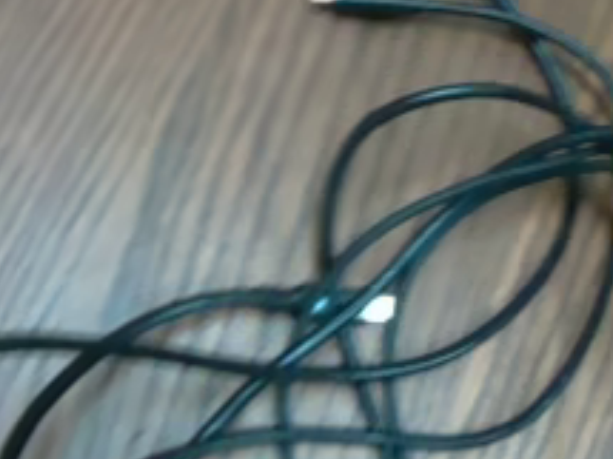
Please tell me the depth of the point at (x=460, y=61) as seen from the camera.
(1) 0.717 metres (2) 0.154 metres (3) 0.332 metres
(3) 0.332 metres
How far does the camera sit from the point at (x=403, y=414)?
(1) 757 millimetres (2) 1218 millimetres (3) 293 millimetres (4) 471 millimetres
(3) 293 millimetres
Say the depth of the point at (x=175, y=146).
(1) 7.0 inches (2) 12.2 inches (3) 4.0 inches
(2) 12.2 inches
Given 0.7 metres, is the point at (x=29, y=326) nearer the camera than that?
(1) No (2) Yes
(2) Yes
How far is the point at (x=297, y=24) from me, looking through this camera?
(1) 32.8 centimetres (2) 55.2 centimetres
(1) 32.8 centimetres
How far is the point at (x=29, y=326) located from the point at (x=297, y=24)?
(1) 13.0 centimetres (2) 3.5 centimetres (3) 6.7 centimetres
(1) 13.0 centimetres
